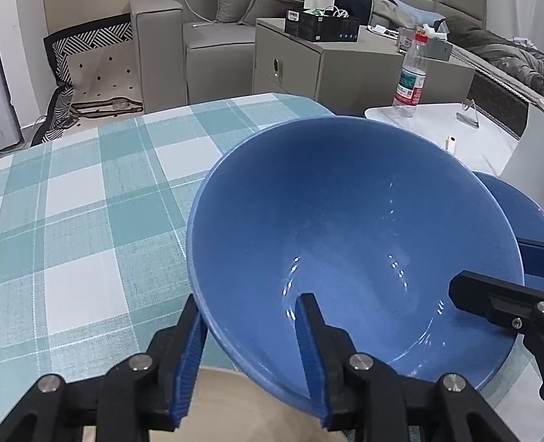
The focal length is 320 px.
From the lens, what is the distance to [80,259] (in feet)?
0.827

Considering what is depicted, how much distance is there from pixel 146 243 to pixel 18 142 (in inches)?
57.07

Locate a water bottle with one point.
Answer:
[408, 81]

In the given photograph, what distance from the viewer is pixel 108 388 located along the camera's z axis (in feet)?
0.204

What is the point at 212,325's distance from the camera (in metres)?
0.101

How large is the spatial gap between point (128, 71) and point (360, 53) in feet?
5.046

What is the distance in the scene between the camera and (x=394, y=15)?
4.101ft

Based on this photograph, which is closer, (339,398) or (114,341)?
(339,398)

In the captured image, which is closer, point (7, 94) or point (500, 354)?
point (500, 354)

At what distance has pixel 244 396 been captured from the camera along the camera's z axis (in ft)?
0.555

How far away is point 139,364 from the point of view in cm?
7.4

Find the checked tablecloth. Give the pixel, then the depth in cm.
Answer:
(51, 239), 26.4 cm

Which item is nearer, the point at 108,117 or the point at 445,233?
the point at 445,233

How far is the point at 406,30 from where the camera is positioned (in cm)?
77.8

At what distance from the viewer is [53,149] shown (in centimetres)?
37.0

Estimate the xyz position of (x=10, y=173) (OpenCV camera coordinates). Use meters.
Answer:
(-0.370, -0.068, 0.328)

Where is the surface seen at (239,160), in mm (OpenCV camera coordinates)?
(-16, -31, 158)

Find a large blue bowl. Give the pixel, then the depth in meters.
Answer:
(357, 229), 0.203 meters

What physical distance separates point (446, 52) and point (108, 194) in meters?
1.050

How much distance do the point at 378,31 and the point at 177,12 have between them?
743mm

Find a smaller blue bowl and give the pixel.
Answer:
(532,214)
